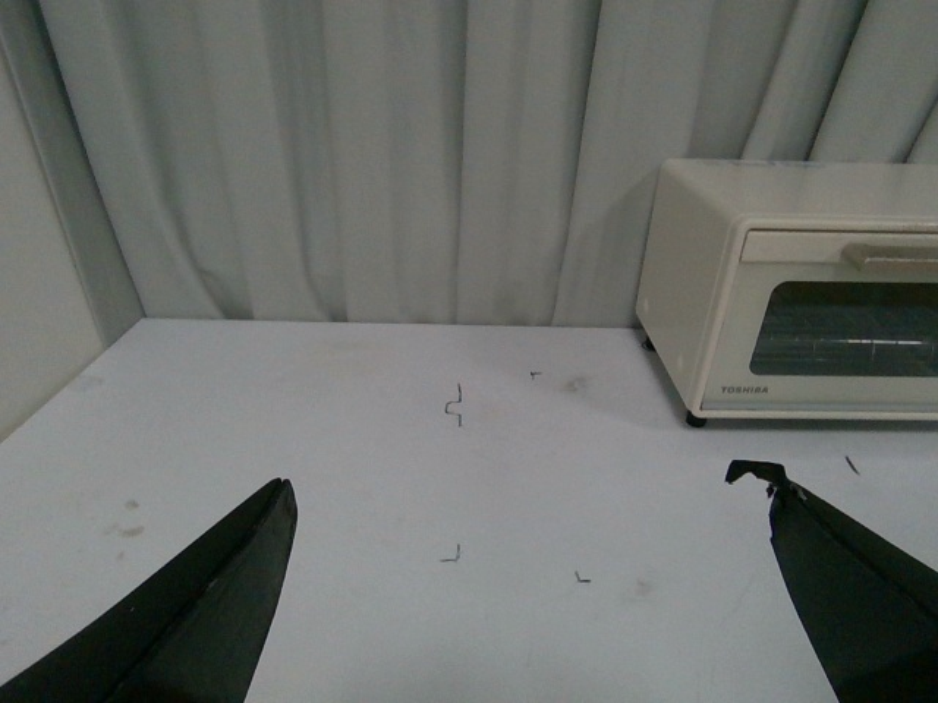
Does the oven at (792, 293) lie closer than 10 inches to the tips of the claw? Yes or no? no
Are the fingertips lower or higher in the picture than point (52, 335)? lower
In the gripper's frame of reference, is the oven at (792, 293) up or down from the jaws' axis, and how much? down by 4.4 inches
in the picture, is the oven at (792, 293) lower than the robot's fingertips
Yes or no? no
